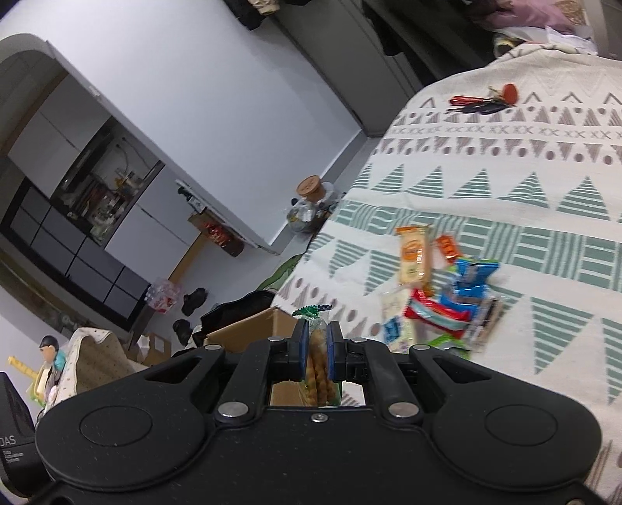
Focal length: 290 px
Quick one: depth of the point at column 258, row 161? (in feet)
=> 4.3
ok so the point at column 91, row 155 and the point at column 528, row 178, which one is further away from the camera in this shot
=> point at column 91, row 155
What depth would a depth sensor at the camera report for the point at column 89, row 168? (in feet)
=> 6.3
